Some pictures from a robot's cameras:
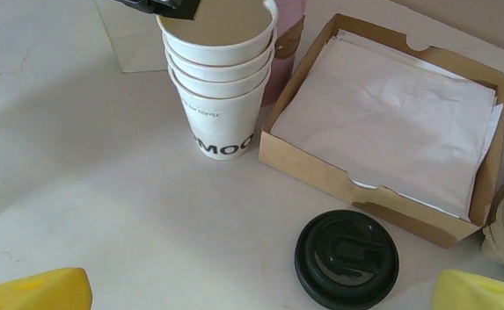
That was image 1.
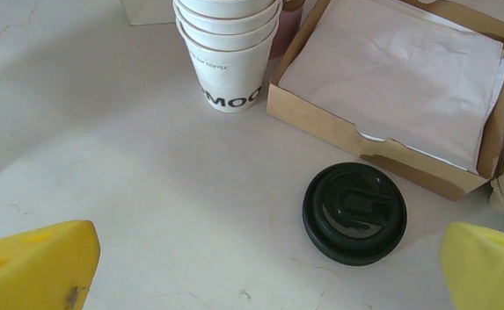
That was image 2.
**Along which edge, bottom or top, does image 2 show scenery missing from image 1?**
Bottom

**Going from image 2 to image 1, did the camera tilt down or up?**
Up

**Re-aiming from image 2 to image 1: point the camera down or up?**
Up

